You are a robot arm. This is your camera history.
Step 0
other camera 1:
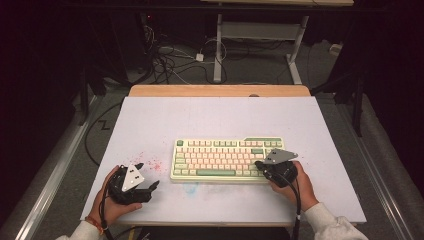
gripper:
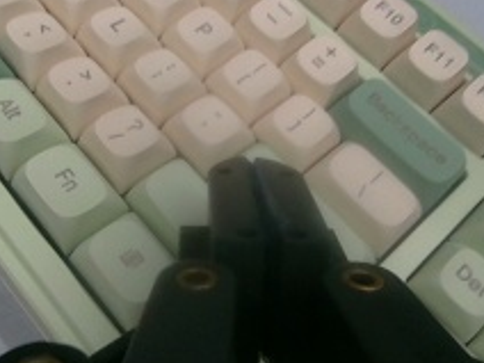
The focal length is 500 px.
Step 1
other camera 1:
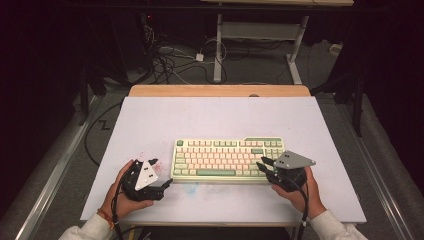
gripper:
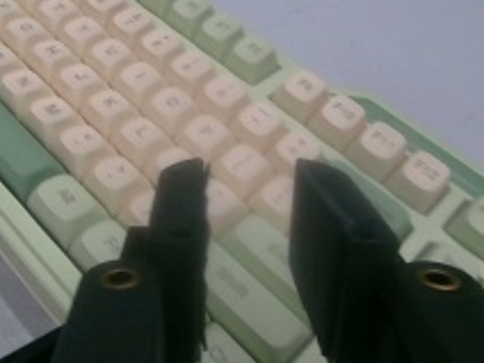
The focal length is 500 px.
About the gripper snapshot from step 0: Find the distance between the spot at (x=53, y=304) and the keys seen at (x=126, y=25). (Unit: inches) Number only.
2.9
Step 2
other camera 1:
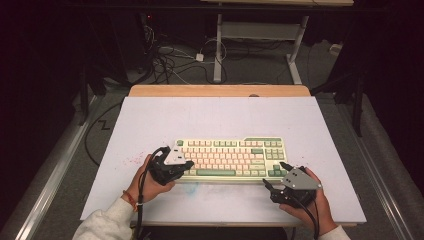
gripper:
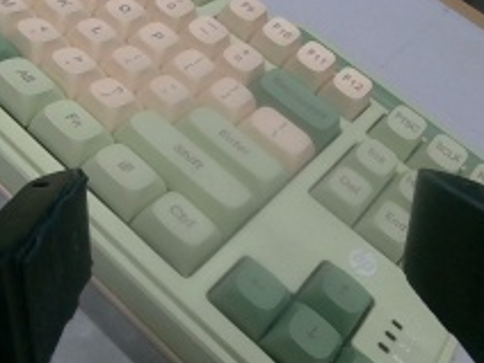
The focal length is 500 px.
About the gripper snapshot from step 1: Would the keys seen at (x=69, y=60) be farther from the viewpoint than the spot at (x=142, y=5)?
Nope
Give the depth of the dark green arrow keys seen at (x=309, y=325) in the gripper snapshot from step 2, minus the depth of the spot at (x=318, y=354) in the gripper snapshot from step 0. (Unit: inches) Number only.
2.4
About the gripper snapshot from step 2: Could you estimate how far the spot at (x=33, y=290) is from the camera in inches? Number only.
2.7
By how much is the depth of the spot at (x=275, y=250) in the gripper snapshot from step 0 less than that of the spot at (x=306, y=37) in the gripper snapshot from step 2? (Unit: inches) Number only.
6.2
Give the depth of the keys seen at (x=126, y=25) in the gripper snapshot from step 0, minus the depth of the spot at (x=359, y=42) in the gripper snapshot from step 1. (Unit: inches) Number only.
-6.8
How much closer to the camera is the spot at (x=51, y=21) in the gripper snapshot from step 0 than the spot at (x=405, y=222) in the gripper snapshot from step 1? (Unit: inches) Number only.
1.6
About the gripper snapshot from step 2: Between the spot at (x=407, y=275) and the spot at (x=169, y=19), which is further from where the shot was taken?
spot at (x=169, y=19)
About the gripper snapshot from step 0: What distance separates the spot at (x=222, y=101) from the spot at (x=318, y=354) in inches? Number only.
3.0
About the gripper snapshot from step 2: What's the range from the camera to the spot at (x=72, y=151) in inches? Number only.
5.9
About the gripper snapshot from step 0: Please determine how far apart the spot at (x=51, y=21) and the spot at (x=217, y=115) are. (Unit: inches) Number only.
2.0
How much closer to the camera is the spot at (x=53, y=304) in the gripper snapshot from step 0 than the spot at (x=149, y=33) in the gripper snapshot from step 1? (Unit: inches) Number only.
4.4
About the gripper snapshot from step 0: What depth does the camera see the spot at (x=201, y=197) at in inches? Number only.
4.2
